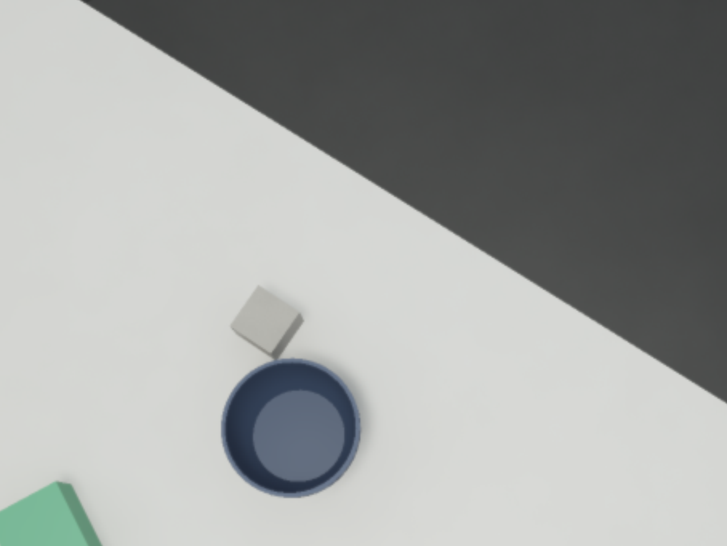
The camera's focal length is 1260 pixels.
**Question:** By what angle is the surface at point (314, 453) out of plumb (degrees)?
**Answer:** 90

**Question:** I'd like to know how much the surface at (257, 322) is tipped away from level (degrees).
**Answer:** 0

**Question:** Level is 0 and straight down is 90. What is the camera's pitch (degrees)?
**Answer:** 77

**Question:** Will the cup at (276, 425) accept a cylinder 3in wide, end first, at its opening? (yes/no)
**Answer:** No.

